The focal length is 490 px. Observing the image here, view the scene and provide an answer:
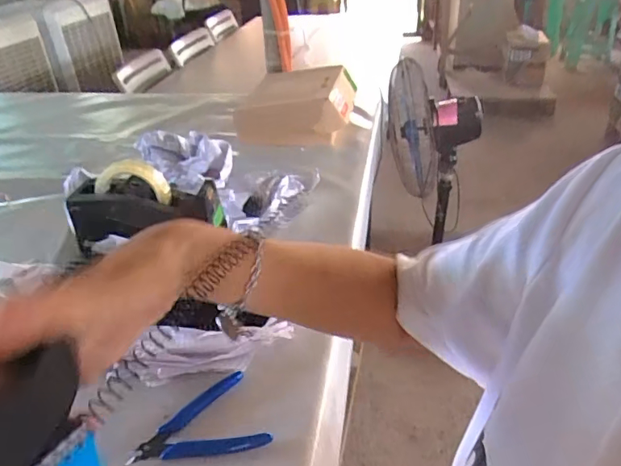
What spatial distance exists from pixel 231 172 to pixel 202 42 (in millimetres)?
1462

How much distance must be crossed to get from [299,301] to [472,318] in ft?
0.405

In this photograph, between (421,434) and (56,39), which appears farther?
(56,39)

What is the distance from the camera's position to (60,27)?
185.6 cm

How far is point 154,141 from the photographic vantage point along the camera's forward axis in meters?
0.804

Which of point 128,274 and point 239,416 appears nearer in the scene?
point 128,274

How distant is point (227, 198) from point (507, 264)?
1.650ft

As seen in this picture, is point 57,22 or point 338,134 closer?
point 338,134

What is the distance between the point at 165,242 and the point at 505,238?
205 millimetres

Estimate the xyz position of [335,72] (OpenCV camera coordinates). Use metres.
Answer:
(0.054, -0.348, 1.074)

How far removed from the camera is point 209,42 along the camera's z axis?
2.082 m

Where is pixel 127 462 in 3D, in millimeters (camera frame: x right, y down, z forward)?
(-160, 200, 430)

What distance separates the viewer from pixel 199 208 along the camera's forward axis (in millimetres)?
706

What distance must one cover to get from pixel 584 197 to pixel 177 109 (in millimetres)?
1072

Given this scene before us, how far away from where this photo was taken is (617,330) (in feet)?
0.745

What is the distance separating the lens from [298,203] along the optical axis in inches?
30.75

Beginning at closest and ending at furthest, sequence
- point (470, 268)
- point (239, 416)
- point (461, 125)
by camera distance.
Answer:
1. point (470, 268)
2. point (239, 416)
3. point (461, 125)

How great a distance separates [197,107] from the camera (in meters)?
1.180

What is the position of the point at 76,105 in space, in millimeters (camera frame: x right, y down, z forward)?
(-581, -317, 1234)

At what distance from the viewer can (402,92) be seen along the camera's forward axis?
1.275m

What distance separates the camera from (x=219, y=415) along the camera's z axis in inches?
18.30

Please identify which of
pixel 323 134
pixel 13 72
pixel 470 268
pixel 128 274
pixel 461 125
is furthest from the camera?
pixel 13 72

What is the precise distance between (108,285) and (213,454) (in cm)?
25.7
